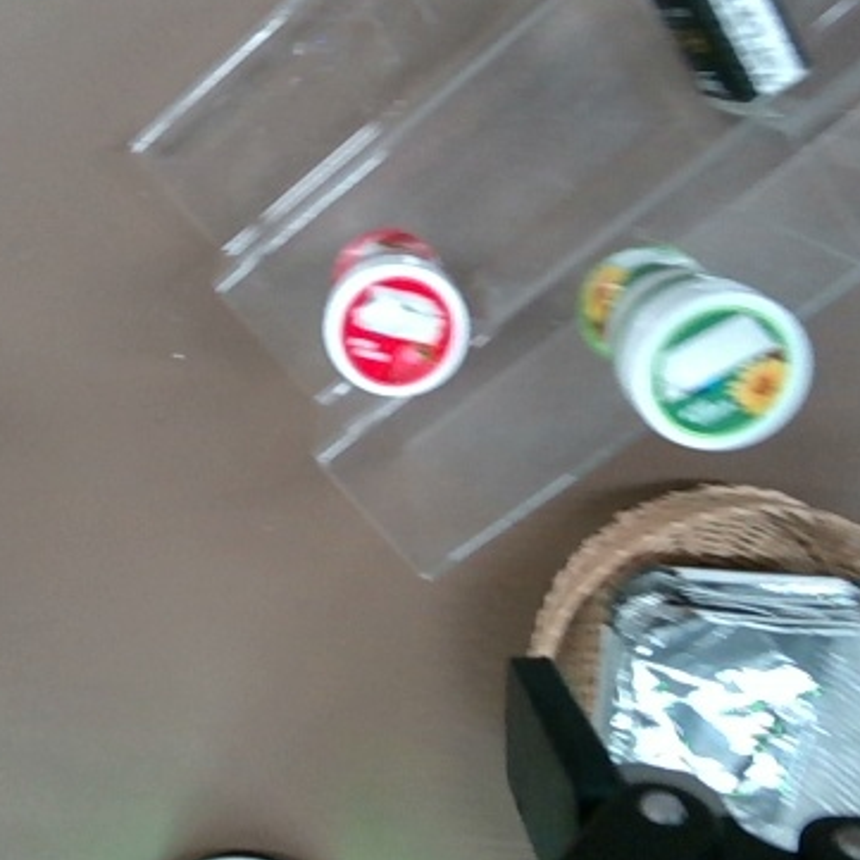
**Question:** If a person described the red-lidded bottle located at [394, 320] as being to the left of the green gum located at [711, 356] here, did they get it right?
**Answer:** Yes.

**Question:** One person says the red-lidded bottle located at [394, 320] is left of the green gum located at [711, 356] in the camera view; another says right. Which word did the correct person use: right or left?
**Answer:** Left.

